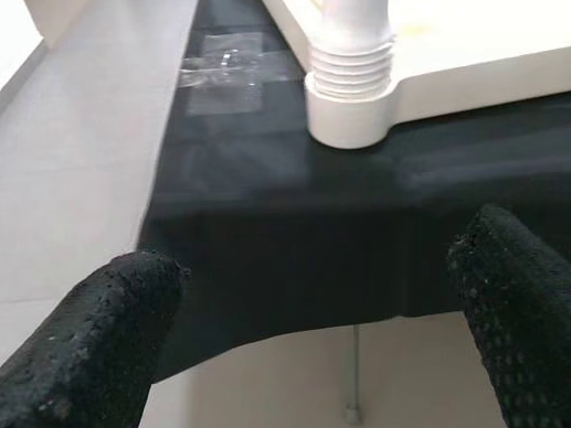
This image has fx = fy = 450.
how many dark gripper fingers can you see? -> there are two, one on each side.
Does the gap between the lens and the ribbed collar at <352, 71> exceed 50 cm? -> No.
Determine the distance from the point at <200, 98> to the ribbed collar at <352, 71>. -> 14.3 cm or so.
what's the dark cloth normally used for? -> covering a table
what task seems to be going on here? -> maybe fitting a white leg onto a board
